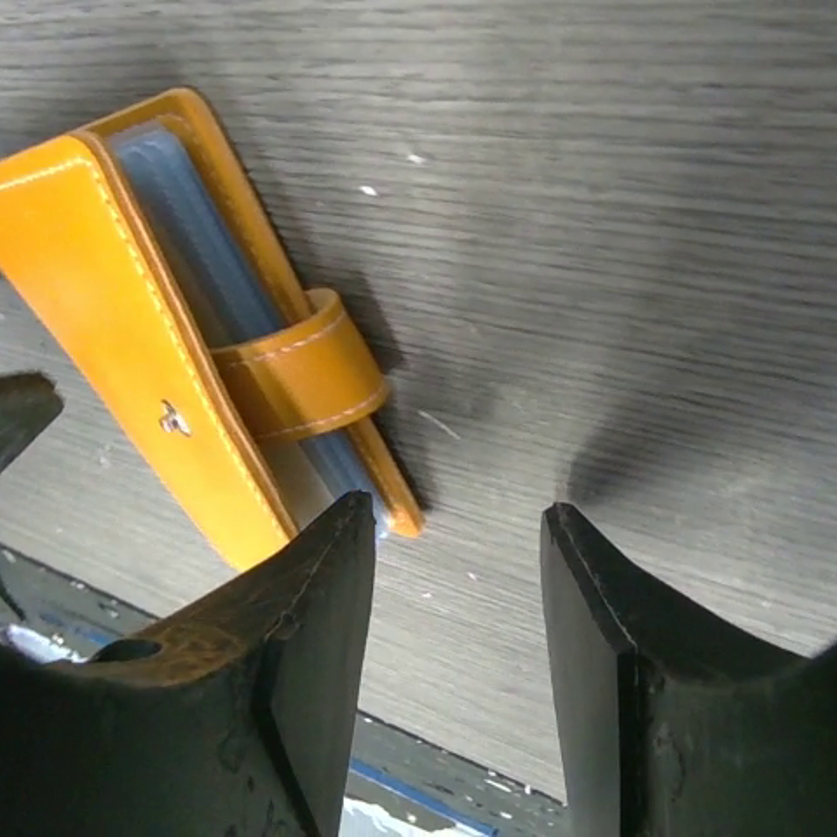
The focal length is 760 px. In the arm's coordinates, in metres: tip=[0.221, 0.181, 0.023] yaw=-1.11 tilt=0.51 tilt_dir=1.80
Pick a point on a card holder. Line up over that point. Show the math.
Card holder: pixel (115, 218)
Where the gripper would land: (486, 464)
Offset right in the picture ~ -0.048 m
Offset up in the picture ~ 0.059 m
Picture right, in the arm's axes = (cos(yaw), sin(yaw)) = (cos(-1.11), sin(-1.11)) = (0.445, -0.896)
Picture up, in the arm's axes = (-sin(yaw), cos(yaw)) = (0.896, 0.445)
Move = offset right * picture right + offset up * picture up = -0.048 * (0.445, -0.896) + 0.059 * (0.896, 0.445) = (0.032, 0.069) m
Goal = tip + move = (0.221, 0.181) + (0.032, 0.069) = (0.253, 0.250) m
Length of the move = sqrt(0.032**2 + 0.069**2) = 0.076 m
Lined up before moving (within 0.02 m)? 0.076 >= 0.02, so no
